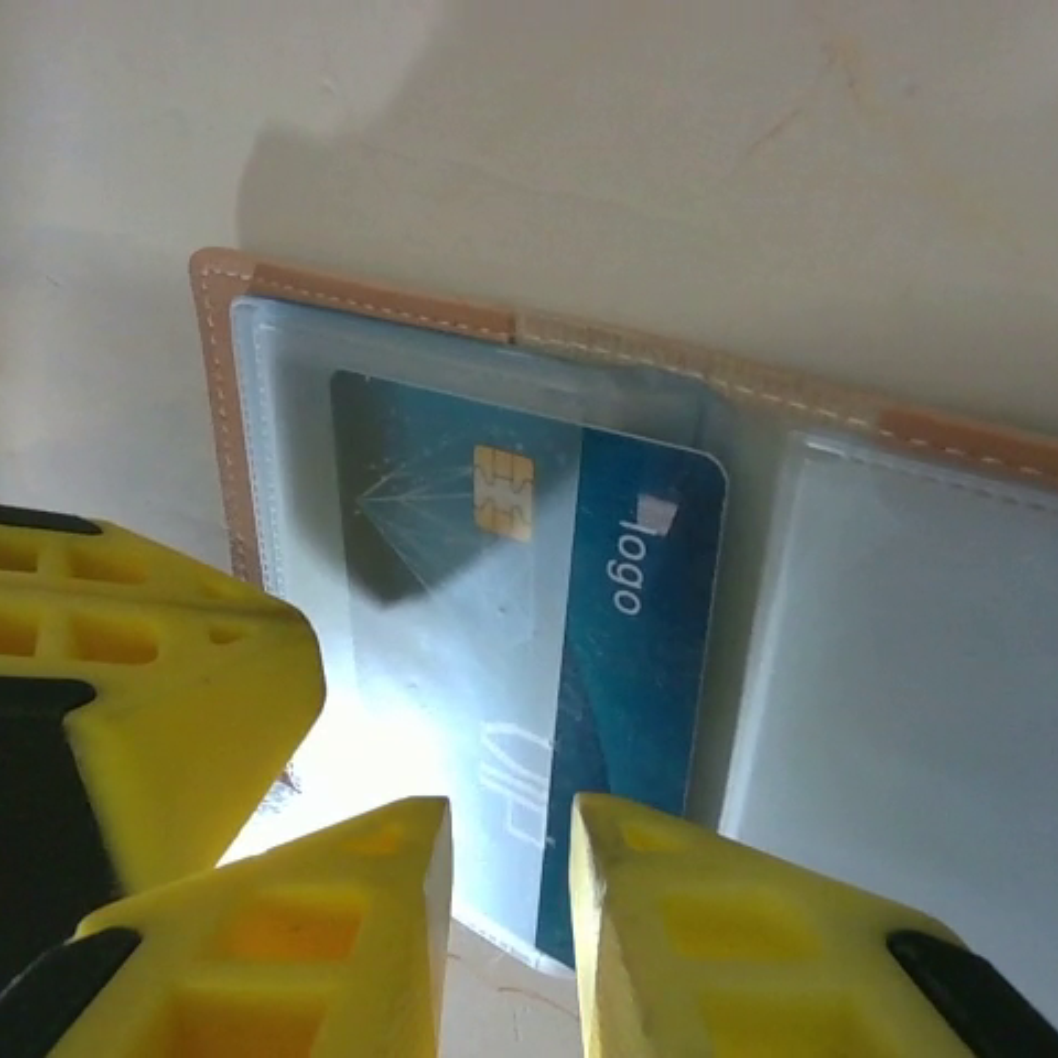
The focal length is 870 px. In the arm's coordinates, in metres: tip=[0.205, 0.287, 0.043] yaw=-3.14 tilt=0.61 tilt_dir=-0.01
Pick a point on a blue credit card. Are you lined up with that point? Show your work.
Blue credit card: pixel (571, 640)
Where the gripper would land if it went straight down: (622, 719)
Offset right in the picture ≈ -0.008 m
Offset up in the picture ≈ 0.009 m
Picture right, in the arm's axes = (cos(yaw), sin(yaw)) = (cos(-3.14), sin(-3.14)) = (-1.000, -0.002)
Picture up, in the arm's axes = (-sin(yaw), cos(yaw)) = (0.002, -1.000)
Move = offset right · picture right + offset up · picture up = -0.008 · (-1.000, -0.002) + 0.009 · (0.002, -1.000) = (0.008, -0.009) m
Target = tip + move = (0.205, 0.287) + (0.008, -0.009) = (0.213, 0.278) m
Length of the move = √(0.008² + (-0.009)²) = 0.012 m
Lined up (within 0.02 m)? 0.012 < 0.02, so yes
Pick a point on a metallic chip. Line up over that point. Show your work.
Metallic chip: pixel (501, 492)
Where the gripper would land if it went straight down: (622, 719)
Offset right in the picture ≈ -0.019 m
Offset up in the picture ≈ 0.027 m
Picture right, in the arm's axes = (cos(yaw), sin(yaw)) = (cos(-3.14), sin(-3.14)) = (-1.000, -0.002)
Picture up, in the arm's axes = (-sin(yaw), cos(yaw)) = (0.002, -1.000)
Move = offset right · picture right + offset up · picture up = -0.019 · (-1.000, -0.002) + 0.027 · (0.002, -1.000) = (0.019, -0.027) m
Target = tip + move = (0.205, 0.287) + (0.019, -0.027) = (0.224, 0.260) m
Length of the move = √(0.019² + (-0.027)²) = 0.033 m
Already lined up (within 0.02 m)? 0.033 ≥ 0.02, so no
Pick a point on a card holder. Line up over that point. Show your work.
Card holder: pixel (375, 294)
Where the gripper would land if it went straight down: (622, 719)
Offset right in the picture ≈ -0.044 m
Offset up in the picture ≈ 0.048 m
Picture right, in the arm's axes = (cos(yaw), sin(yaw)) = (cos(-3.14), sin(-3.14)) = (-1.000, -0.002)
Picture up, in the arm's axes = (-sin(yaw), cos(yaw)) = (0.002, -1.000)
Move = offset right · picture right + offset up · picture up = -0.044 · (-1.000, -0.002) + 0.048 · (0.002, -1.000) = (0.044, -0.048) m
Target = tip + move = (0.205, 0.287) + (0.044, -0.048) = (0.249, 0.239) m
Length of the move = √(0.044² + (-0.048)²) = 0.065 m
Already lined up (within 0.02 m)? 0.065 ≥ 0.02, so no
